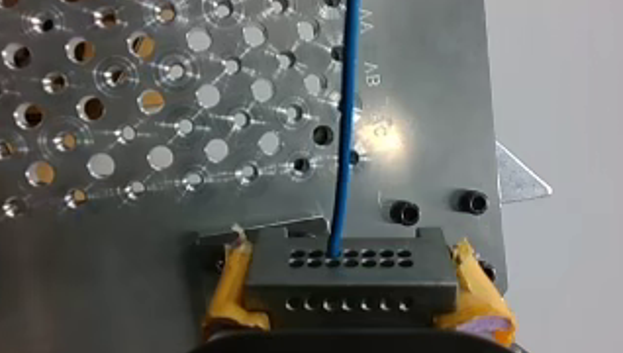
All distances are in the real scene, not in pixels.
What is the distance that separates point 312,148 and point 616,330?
20.0 cm

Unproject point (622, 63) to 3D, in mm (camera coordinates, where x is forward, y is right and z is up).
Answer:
(270, 145, 53)

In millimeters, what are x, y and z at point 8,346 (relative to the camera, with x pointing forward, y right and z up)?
(213, -106, -60)

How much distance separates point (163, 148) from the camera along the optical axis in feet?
0.709

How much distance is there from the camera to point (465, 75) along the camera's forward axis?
0.236 meters

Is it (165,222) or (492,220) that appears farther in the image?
(492,220)

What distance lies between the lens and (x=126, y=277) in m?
0.218

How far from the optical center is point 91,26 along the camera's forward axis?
208 millimetres

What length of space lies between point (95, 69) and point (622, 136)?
234 millimetres

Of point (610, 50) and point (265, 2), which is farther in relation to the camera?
point (610, 50)

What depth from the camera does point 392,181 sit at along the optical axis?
234 millimetres

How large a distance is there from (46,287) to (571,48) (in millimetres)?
237

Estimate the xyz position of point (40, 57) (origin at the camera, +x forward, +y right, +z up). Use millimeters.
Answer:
(206, -92, 40)

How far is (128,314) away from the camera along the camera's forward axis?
0.220 meters

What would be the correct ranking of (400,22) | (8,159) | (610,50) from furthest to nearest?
(610,50)
(400,22)
(8,159)

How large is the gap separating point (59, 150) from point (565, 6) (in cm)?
21.6

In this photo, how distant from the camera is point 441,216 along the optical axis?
240 millimetres

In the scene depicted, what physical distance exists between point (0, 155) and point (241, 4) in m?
0.098

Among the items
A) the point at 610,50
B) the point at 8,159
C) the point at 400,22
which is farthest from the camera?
the point at 610,50

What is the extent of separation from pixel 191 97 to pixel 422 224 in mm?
103

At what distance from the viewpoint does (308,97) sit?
0.224 metres

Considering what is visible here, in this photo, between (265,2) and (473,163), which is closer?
(265,2)

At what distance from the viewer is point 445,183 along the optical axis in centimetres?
23.9
